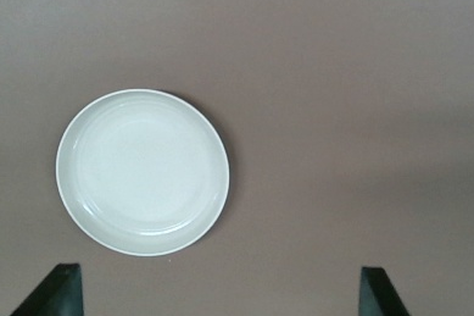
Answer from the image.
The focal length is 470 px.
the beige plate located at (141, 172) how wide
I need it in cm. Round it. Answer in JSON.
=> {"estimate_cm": 20}
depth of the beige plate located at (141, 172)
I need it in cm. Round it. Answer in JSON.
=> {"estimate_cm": 56}
